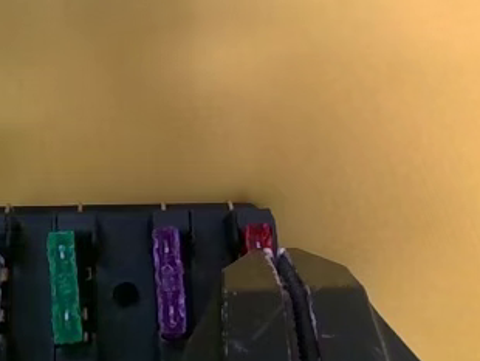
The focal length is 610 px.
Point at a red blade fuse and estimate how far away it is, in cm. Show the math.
Position in the image: (169, 270)
Edge pixels: (166, 226), (174, 338)
Size in pixels = √((174 - 166)² + (338 - 226)²) = 112 px
Physical size ≈ 2.4 cm
Depth = focal length × physical size / size in pixels = 610 × 2.4 / 112 = 13.1 cm
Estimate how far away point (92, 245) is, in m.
0.131
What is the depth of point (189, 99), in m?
0.158
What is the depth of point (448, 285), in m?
0.132
